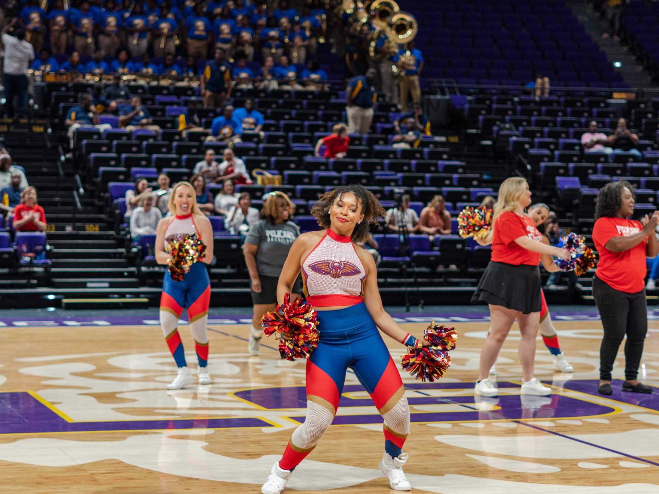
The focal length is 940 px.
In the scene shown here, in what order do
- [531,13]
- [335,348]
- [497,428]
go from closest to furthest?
[335,348]
[497,428]
[531,13]

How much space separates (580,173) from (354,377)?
11.6 meters

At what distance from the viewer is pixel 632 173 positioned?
63.6 feet

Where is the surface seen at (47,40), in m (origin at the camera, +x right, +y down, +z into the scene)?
(-6.33, -4.64, 21.06)

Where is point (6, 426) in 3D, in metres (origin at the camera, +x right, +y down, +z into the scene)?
(-2.18, 1.21, 6.33)

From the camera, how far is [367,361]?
16.0 ft

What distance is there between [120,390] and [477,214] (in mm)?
3395

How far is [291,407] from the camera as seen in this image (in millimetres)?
7272

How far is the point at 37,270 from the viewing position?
46.8ft

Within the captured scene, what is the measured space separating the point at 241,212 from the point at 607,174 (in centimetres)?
830

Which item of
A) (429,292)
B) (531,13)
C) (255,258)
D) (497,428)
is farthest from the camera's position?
(531,13)

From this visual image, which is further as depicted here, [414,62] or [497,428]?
[414,62]

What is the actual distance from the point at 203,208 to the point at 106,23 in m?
7.50

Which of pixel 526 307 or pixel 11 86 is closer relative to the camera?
pixel 526 307

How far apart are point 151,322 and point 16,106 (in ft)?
25.8

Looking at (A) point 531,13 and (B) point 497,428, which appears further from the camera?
(A) point 531,13

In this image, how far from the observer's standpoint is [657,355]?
10.4 m

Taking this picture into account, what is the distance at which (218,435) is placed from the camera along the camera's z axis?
20.3 feet

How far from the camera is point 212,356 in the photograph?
983 cm

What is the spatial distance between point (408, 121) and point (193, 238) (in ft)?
39.3

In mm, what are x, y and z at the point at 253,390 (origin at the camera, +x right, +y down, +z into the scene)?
(-643, 1220, 7972)

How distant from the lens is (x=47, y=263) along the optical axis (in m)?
14.1

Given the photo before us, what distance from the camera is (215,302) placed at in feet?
48.3
